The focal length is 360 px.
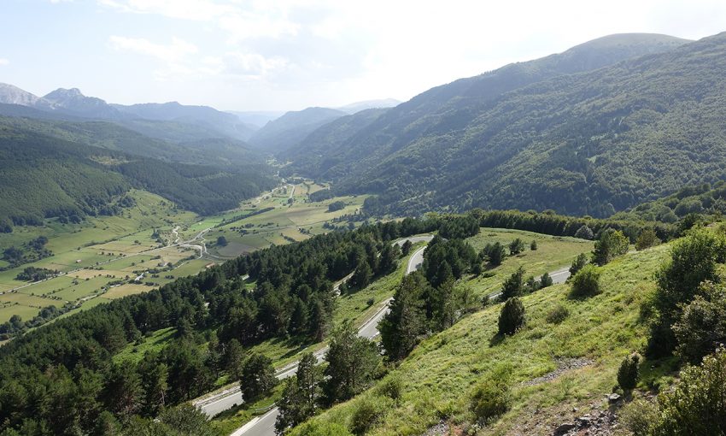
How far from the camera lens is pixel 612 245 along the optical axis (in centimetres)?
6128

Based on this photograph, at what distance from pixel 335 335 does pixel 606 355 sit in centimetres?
2635

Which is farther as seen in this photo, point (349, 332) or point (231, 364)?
point (231, 364)

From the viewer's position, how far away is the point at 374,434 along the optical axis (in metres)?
25.5

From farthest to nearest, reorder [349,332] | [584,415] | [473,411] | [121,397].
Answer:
1. [121,397]
2. [349,332]
3. [473,411]
4. [584,415]

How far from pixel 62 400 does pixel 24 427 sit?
19.2 ft

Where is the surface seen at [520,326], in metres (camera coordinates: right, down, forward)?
(15.77, 10.81, 36.22)

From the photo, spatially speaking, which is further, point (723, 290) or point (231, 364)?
point (231, 364)

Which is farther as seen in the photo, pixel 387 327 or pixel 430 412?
pixel 387 327

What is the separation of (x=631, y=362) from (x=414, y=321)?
31.5 metres

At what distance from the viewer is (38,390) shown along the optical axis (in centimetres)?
6769

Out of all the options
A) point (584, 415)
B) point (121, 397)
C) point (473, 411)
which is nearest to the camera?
point (584, 415)

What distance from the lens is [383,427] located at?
85.7ft

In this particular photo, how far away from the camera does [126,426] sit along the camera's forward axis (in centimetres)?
5506

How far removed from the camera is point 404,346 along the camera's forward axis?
1917 inches

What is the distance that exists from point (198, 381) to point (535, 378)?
6990cm

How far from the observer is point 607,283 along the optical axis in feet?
128

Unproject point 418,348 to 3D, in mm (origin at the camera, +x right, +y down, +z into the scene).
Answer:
(7119, 16574, 46062)

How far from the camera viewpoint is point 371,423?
27.8 meters

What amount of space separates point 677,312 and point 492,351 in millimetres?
16200

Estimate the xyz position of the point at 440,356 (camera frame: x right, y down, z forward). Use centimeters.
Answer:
(817, 1459, 3828)

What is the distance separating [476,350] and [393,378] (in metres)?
8.57

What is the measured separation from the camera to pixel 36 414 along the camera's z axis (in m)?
65.4
